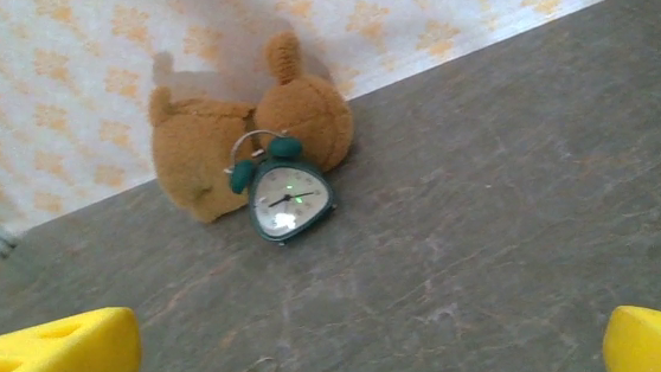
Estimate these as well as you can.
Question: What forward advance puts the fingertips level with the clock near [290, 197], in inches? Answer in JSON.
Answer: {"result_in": 13.2}

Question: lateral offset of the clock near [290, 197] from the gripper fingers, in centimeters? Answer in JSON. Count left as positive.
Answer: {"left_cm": 8.2}

